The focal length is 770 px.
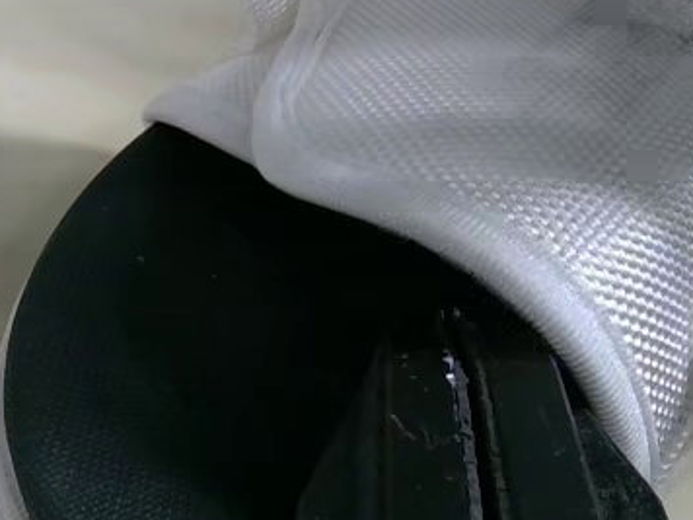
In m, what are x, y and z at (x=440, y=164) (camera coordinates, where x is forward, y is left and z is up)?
(0.097, -0.012, 0.012)

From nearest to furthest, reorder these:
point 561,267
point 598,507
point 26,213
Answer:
point 598,507
point 561,267
point 26,213

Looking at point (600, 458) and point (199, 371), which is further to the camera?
point (199, 371)

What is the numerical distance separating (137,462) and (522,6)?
3.78 inches

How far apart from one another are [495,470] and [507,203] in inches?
1.50

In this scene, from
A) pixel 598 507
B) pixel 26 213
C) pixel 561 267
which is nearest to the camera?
pixel 598 507

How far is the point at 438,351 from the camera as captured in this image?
7.3cm

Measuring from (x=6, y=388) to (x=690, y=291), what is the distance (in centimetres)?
9.0

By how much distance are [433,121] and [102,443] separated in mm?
61

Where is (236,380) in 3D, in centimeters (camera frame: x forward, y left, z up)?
(10.7, 1.5, -1.7)

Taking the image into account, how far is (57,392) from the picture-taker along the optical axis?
10.4 cm

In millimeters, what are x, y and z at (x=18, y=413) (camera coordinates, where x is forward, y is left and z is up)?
(102, 43, -20)

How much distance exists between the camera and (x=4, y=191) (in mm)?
142

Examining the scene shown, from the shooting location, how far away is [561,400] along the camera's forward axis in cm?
6.8

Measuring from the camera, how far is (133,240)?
0.126 metres

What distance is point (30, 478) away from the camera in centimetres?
9.6

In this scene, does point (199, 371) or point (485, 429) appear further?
point (199, 371)

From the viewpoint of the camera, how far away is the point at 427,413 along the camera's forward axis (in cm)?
6.5

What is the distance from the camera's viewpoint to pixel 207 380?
10.7 centimetres

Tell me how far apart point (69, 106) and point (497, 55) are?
92 millimetres

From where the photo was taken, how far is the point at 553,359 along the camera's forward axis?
72mm

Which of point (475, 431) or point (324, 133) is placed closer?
point (475, 431)

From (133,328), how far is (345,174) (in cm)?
4.1
